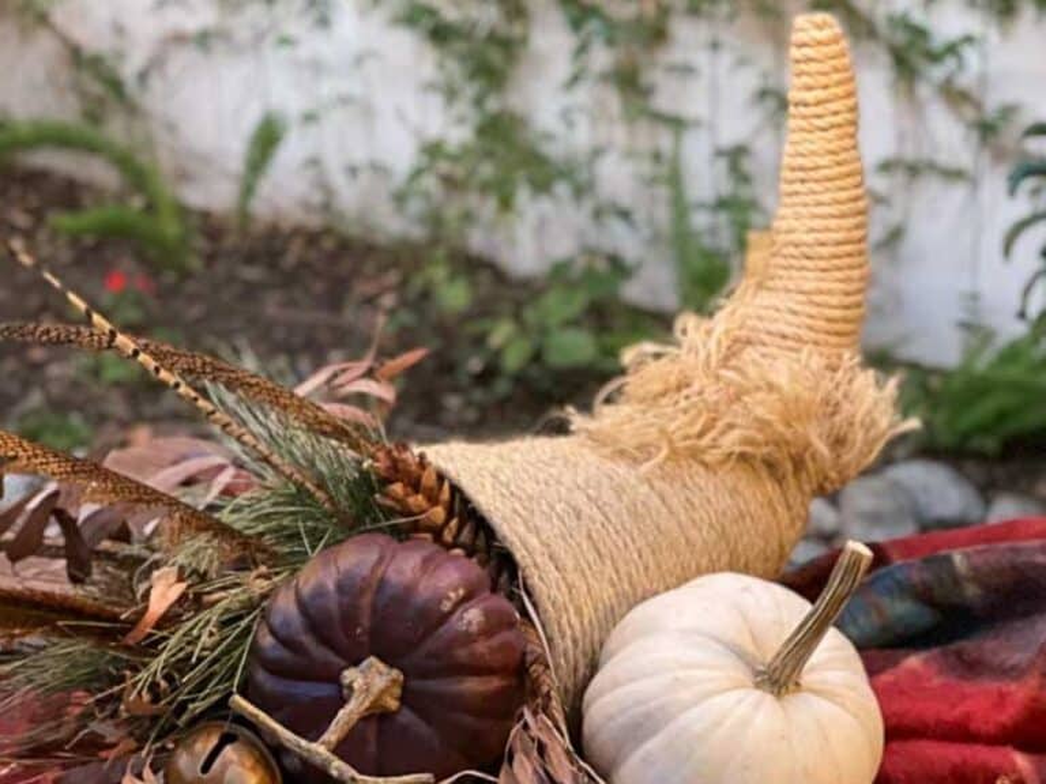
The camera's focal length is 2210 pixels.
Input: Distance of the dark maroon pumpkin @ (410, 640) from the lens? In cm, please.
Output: 73.4
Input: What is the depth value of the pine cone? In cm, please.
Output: 78.8
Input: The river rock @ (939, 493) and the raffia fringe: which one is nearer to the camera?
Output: raffia fringe
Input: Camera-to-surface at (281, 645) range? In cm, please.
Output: 74.0
